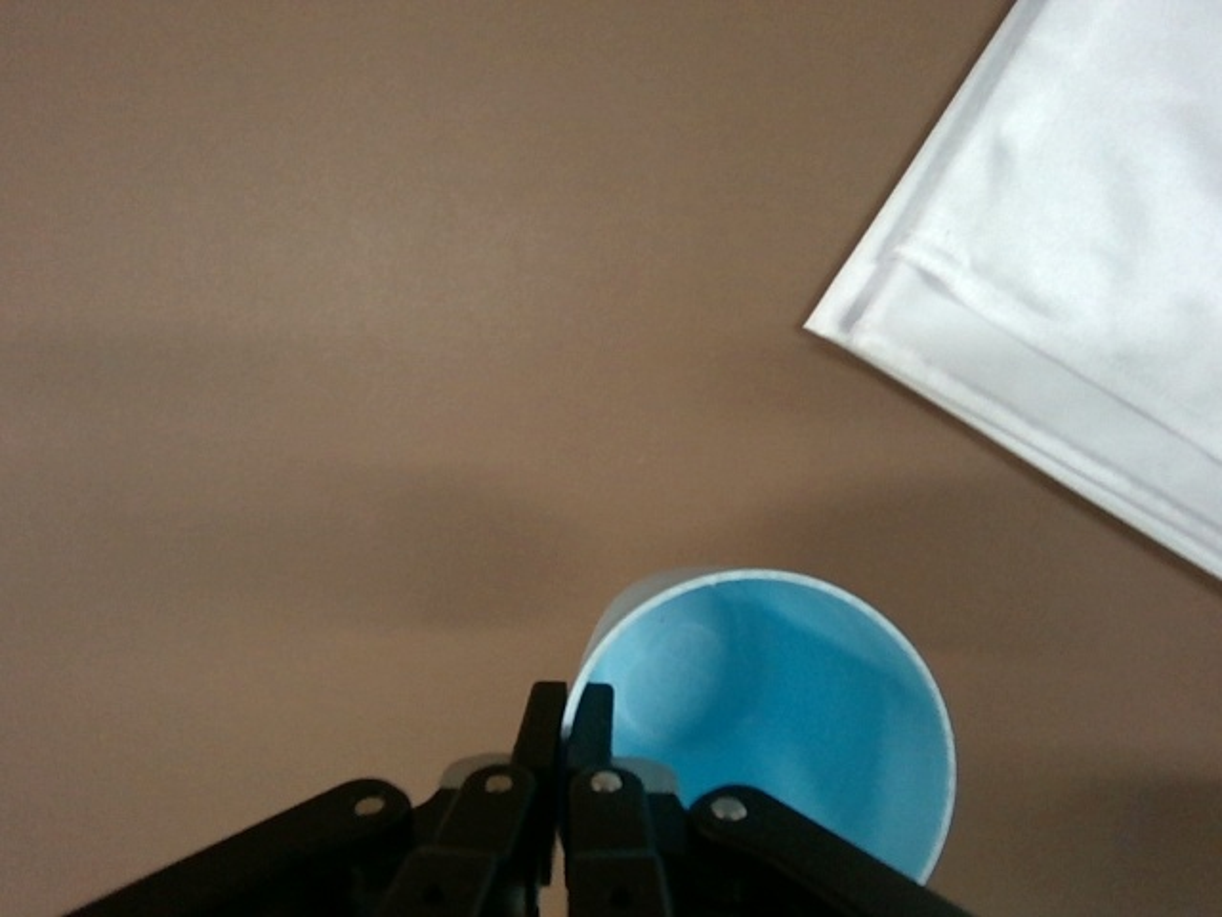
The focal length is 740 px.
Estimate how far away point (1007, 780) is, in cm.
34.4
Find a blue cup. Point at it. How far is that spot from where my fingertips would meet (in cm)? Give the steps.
Where the fingertips would meet: pixel (570, 746), depth ≈ 16.4 cm
Blue cup: pixel (766, 679), depth ≈ 20.4 cm
Ahead = object depth − fingertip depth = 20.4 − 16.4 = 4.0 cm
Right of the fingertips ≈ 5.2 cm
Down from the fingertips ≈ -0.4 cm
Distance = √(ahead² + right² + down²) = √(4.0² + 5.2² + (-0.4)²) = 6.6 cm
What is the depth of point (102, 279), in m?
0.330
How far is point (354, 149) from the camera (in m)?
0.311
